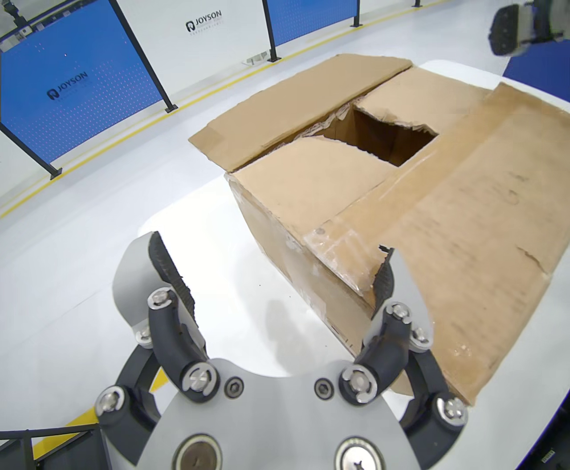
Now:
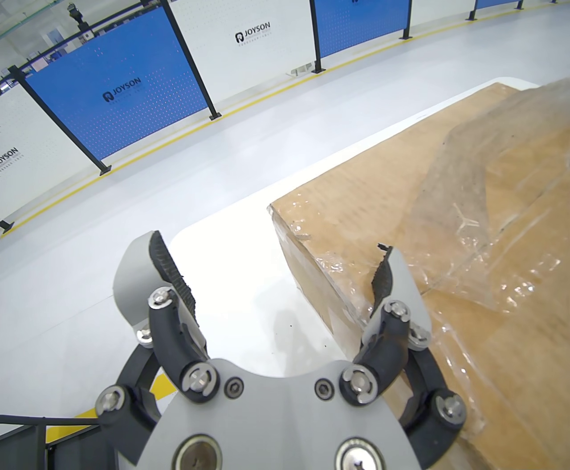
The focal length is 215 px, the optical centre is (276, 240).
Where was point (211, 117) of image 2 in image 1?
[167, 110]
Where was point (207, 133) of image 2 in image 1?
[164, 127]
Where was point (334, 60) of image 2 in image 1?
[289, 49]
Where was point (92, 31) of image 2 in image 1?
[30, 26]
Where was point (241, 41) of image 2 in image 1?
[192, 30]
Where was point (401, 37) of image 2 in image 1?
[352, 25]
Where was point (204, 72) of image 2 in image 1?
[156, 63]
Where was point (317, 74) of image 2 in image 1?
[273, 63]
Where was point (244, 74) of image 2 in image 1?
[199, 63]
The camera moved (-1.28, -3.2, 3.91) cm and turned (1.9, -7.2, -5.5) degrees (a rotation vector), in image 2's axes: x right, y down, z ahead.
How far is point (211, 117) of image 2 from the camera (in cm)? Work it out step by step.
Match in image 1: (167, 110)
Lens distortion: small
With the camera's turn undone = (167, 110) rotated by (-1.9, 7.2, 5.5) degrees = (212, 118)
Disparity in x = 212 - 211 = 1 px, too small to triangulate
Estimated depth: about 249.8 cm
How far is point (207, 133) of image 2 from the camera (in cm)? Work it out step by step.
Match in image 1: (164, 127)
Lens distortion: small
With the camera's turn undone = (164, 127) rotated by (-1.9, 7.2, 5.5) degrees = (208, 133)
Disparity in x = 208 - 207 = 1 px, too small to triangulate
Estimated depth: about 227.6 cm
